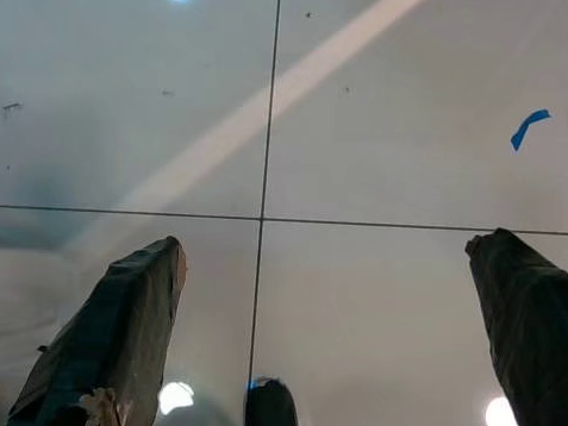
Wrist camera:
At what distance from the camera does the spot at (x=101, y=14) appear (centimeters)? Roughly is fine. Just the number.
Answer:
82
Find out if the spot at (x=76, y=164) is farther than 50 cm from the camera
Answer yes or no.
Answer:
Yes
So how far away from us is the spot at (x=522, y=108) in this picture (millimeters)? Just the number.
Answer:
749
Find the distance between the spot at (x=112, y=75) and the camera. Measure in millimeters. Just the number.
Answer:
801
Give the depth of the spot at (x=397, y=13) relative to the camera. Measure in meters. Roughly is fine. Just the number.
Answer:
0.78
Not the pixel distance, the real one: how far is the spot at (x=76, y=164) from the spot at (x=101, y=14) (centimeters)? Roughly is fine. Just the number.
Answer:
27
